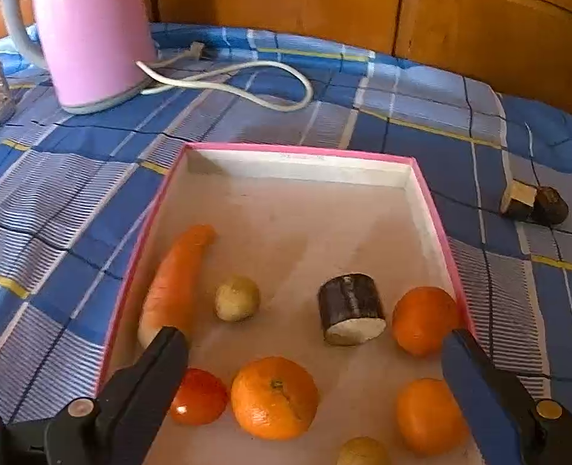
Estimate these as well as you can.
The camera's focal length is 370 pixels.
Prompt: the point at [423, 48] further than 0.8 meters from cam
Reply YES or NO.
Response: NO.

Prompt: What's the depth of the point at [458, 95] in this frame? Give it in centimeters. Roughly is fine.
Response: Somewhere near 41 centimeters.

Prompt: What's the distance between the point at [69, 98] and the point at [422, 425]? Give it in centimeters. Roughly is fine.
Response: I'd say 48 centimeters.

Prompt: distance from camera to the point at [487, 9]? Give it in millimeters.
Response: It's about 374 millimeters away.

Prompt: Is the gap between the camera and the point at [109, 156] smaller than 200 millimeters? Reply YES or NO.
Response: NO.

